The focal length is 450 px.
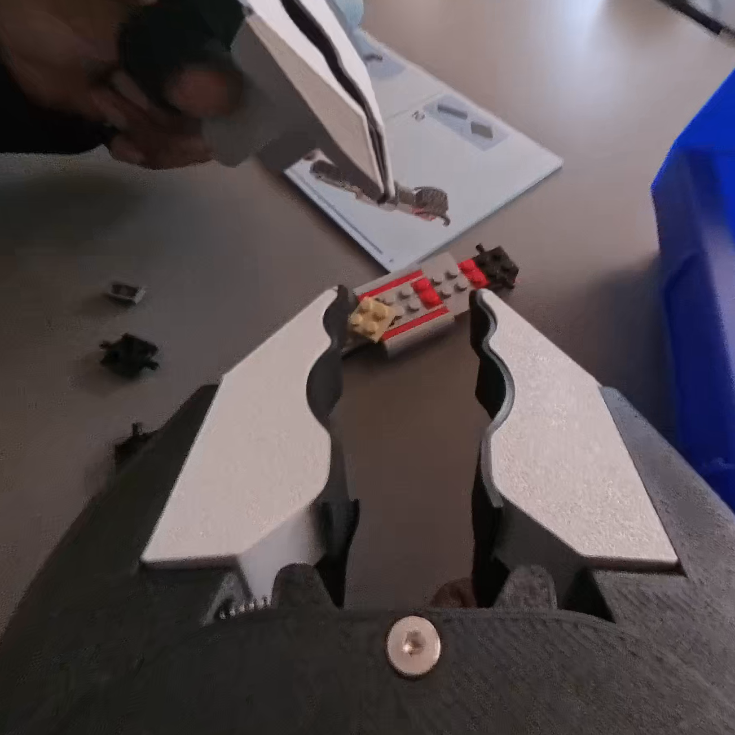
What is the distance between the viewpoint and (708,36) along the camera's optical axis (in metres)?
0.289

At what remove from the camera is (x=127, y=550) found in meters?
0.069

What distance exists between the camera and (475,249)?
0.717 feet

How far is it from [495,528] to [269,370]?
0.055m

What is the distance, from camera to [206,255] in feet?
0.758

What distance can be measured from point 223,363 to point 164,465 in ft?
0.413

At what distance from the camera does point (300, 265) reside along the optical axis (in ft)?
0.733

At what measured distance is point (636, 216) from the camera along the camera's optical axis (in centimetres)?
21.9

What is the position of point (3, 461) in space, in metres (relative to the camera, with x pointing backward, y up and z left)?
(-0.191, -0.034, 0.136)

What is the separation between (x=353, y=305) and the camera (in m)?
0.203

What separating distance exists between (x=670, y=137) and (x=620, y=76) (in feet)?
0.220

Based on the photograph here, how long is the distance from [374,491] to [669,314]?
5.06 inches

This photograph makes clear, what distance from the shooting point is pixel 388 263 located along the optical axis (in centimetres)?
21.7

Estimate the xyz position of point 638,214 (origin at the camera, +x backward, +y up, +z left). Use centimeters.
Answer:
(-22.0, 8.1, -14.3)

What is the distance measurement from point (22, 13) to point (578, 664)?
267 mm

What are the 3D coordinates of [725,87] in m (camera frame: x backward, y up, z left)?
(-0.150, 0.106, -0.135)

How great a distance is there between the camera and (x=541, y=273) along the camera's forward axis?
209 mm
